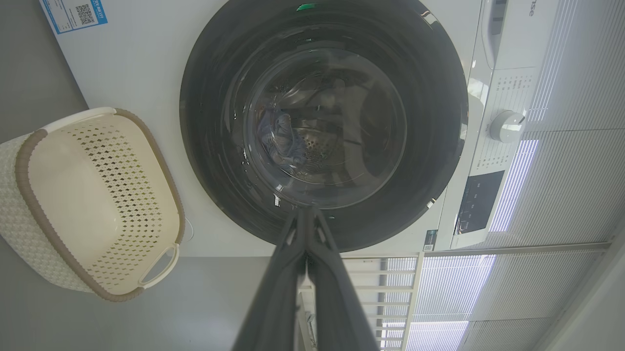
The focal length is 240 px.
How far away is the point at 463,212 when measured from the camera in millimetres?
502

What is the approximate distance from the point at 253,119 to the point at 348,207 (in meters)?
0.26

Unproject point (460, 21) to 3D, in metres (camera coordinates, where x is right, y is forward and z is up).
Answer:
(0.219, 0.342, 0.251)

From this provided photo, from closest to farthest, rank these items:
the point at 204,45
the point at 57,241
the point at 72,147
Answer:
1. the point at 57,241
2. the point at 204,45
3. the point at 72,147

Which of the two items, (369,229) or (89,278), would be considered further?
(369,229)

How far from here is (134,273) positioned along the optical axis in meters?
0.42

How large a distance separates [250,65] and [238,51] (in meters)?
0.03

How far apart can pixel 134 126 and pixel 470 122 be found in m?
0.60

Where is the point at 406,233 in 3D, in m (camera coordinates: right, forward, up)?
(0.207, 0.536, -0.104)

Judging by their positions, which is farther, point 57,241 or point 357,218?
point 357,218

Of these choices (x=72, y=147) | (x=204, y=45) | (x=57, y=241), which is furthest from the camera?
(x=72, y=147)

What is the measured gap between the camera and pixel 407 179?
438mm

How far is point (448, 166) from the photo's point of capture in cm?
40.4

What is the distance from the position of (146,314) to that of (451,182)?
0.78 m

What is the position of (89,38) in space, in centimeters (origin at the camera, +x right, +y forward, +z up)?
(-38.2, 37.2, 25.3)

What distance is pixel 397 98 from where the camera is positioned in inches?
16.20

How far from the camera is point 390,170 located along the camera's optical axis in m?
0.45

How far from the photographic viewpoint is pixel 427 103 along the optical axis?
37.5 centimetres

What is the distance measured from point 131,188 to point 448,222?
27.14 inches

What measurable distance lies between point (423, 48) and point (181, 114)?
394mm

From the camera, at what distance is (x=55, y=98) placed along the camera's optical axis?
389mm

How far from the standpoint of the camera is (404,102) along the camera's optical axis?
40.1cm

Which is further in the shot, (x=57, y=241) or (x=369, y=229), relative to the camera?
(x=369, y=229)
